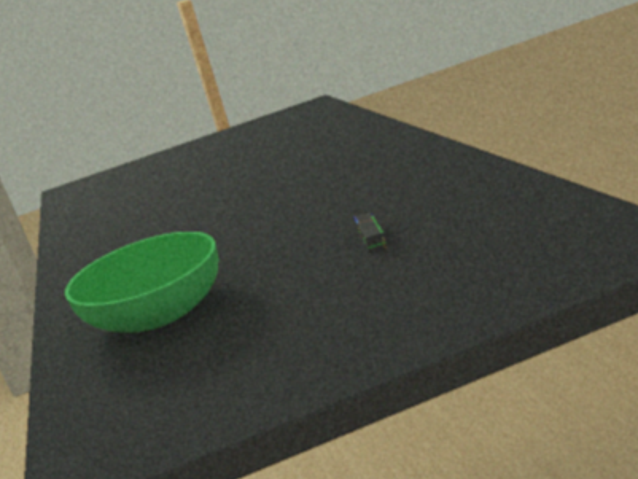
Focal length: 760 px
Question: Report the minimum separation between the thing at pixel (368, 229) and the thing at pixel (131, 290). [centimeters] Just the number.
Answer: 14.5

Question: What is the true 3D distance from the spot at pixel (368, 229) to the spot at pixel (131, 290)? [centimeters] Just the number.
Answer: 25.5

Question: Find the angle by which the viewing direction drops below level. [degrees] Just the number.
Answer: 22

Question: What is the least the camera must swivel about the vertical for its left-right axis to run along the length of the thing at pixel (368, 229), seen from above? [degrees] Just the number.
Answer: 82

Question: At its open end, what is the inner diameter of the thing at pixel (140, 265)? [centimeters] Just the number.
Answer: 14.5

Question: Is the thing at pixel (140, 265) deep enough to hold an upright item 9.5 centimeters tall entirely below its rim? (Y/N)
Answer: N

